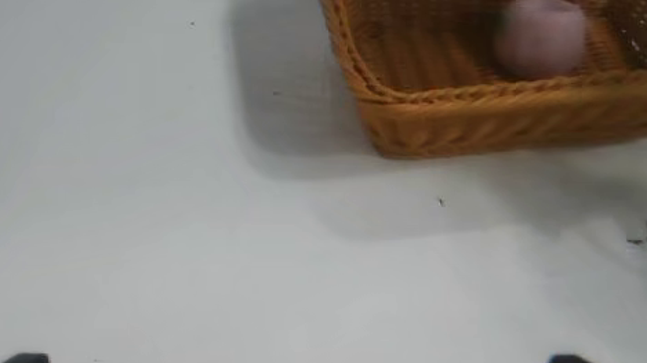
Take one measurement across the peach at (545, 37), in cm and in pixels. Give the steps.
Real span ≈ 5.5 cm
Edge pixels: (495, 37), (585, 37)
Span in the image = 585 - 495 = 90 px
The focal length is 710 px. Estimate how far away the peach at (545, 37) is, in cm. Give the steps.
Depth = focal length * real span / span in the image = 710 * 5.5 / 90 = 43.4 cm
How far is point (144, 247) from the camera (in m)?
0.398
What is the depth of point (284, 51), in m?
0.498
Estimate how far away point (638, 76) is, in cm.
37.9
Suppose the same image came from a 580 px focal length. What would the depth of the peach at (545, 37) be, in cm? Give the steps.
Depth = focal length * real span / span in the image = 580 * 5.5 / 90 = 35.4 cm
